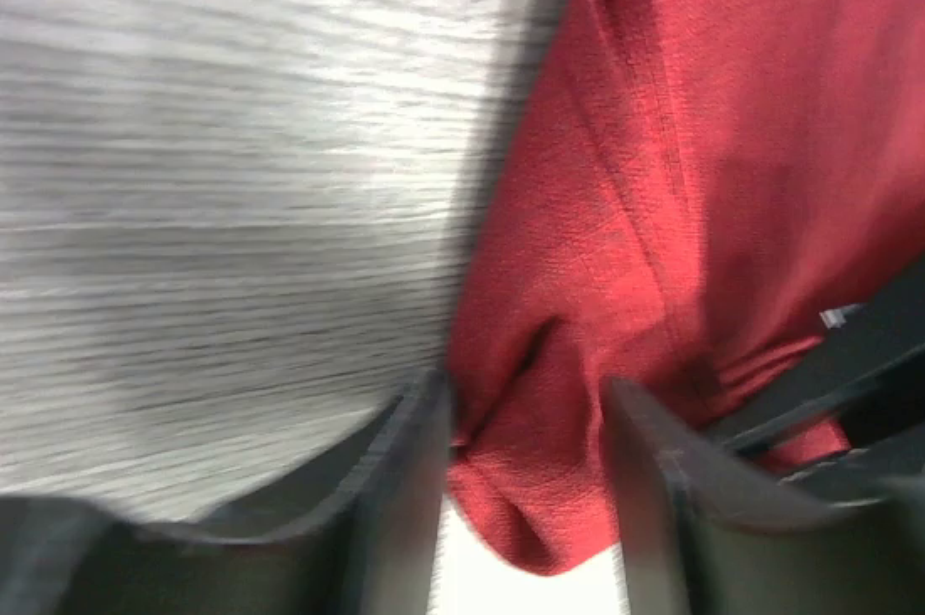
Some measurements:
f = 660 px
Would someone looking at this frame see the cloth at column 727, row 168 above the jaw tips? yes
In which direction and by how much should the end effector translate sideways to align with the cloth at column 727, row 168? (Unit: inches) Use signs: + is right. 2.2
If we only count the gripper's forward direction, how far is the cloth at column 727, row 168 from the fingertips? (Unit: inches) 2.6
